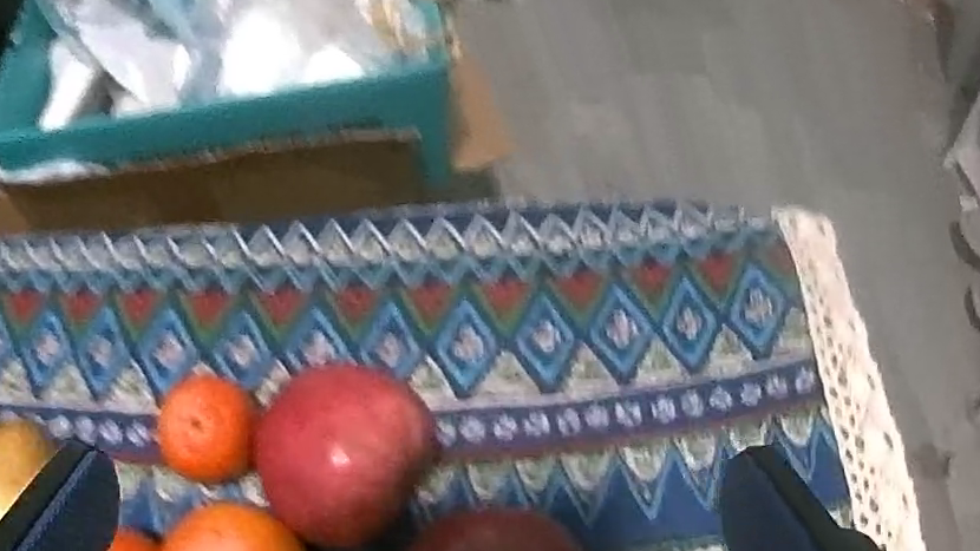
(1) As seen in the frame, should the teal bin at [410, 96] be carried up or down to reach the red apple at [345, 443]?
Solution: Down.
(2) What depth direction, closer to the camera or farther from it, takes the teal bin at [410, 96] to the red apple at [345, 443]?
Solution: Closer.
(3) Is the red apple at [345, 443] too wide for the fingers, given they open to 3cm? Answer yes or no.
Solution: Yes.
